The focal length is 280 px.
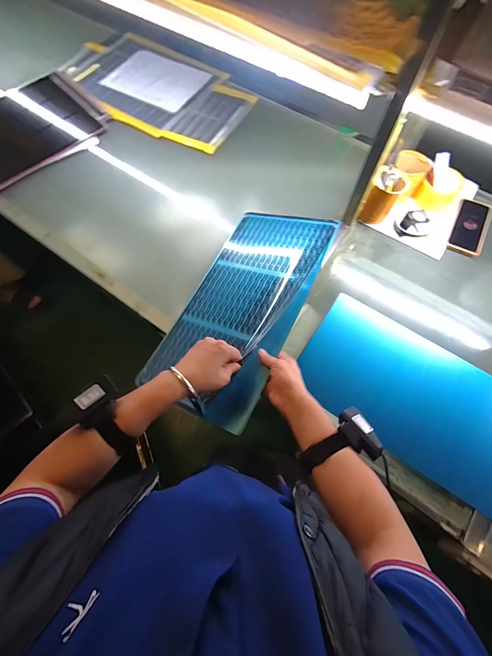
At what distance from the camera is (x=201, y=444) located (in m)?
1.284

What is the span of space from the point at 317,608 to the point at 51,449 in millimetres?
321

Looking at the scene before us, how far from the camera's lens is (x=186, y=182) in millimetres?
843

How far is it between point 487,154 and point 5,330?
2.042 meters

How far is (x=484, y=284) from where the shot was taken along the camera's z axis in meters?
0.676

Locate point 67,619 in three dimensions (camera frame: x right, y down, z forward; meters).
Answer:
(-0.107, 0.175, 0.166)

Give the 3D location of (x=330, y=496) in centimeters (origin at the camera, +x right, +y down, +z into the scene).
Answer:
(10.7, 21.4, 35.4)

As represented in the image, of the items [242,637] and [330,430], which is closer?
[242,637]

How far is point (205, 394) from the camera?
466 millimetres

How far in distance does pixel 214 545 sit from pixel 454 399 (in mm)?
582

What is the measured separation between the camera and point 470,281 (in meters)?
0.682

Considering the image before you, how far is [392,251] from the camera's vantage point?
0.706 metres

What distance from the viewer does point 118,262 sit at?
803 mm

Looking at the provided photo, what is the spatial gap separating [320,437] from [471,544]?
0.366 metres

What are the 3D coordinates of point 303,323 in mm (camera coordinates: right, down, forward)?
(128, -9, 633)

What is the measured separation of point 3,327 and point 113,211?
1.088 meters

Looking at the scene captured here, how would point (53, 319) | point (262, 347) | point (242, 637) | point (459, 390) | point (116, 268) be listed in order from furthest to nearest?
point (53, 319), point (116, 268), point (459, 390), point (262, 347), point (242, 637)

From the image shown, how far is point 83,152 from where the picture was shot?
2.711 ft

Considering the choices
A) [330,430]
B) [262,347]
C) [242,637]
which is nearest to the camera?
[242,637]

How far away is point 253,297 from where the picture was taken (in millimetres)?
603

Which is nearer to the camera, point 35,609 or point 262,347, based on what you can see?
point 35,609

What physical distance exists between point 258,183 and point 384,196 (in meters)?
0.341

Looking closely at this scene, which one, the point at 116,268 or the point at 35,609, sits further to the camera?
the point at 116,268
